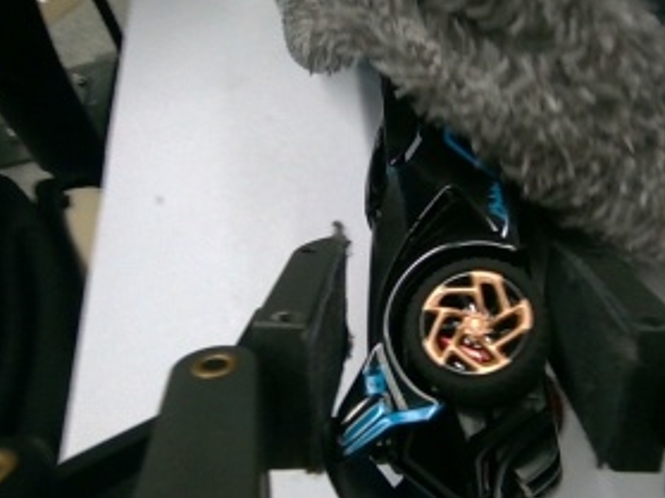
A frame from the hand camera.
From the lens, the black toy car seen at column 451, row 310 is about 3.0 in away.
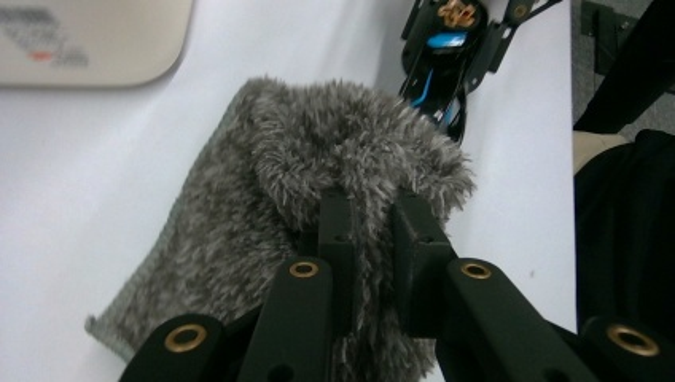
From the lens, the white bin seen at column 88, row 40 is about 6.3 in away.
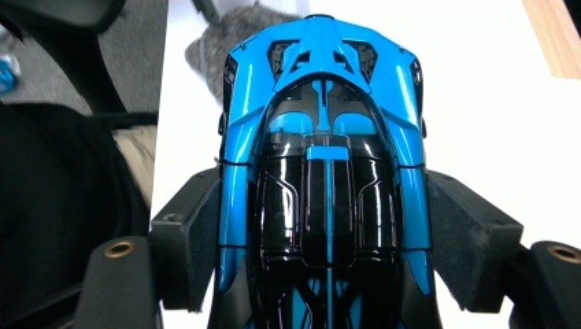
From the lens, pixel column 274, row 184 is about 3.0 in away.
